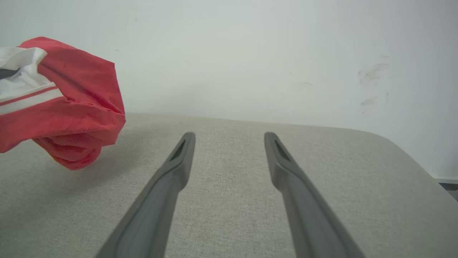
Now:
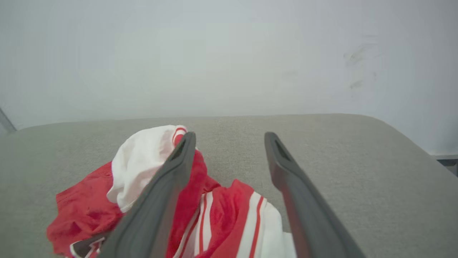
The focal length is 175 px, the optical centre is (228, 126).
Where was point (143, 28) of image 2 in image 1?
[168, 28]
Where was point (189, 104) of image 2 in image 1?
[202, 105]
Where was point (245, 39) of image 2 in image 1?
[265, 48]
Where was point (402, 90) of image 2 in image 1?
[412, 112]
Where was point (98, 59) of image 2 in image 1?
[120, 52]
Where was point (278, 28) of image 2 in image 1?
[298, 41]
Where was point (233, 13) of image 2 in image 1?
[256, 22]
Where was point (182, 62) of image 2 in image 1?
[201, 63]
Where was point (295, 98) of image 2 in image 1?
[307, 109]
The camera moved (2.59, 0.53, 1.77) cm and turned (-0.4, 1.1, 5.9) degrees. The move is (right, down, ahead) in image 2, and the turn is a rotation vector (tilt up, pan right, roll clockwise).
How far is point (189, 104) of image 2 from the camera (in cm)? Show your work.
Same point in image 1: (202, 105)
Lens distortion: small
Without the rotation = (202, 105) rotated by (0.4, -1.1, -5.9) degrees = (196, 107)
Parallax in x = 196 − 189 = 7 px, too small to triangulate
Depth by eye ≈ 62.1 cm
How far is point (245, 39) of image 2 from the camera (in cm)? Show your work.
Same point in image 1: (265, 48)
Lens distortion: small
Without the rotation = (265, 48) rotated by (0.4, -1.1, -5.9) degrees = (253, 44)
Parallax in x = 253 − 245 = 8 px, too small to triangulate
Depth by eye ≈ 50.5 cm
